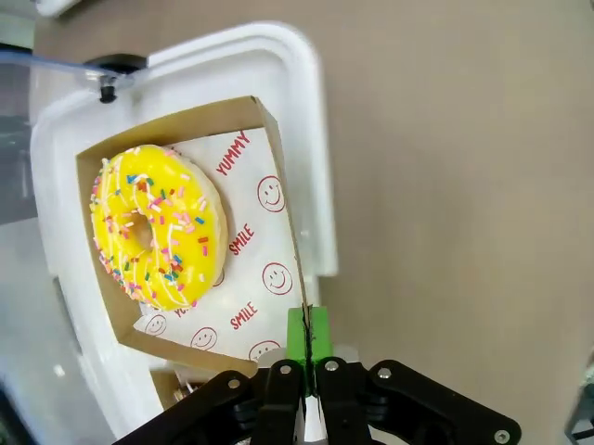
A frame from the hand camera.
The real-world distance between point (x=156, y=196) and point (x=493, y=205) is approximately 219 millimeters.
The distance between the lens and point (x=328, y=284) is 253 millimeters.
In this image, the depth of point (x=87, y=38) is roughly 256 millimeters.
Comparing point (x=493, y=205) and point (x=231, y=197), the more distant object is point (x=493, y=205).
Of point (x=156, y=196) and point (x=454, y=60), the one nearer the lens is point (x=156, y=196).
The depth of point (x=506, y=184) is 209 millimeters.
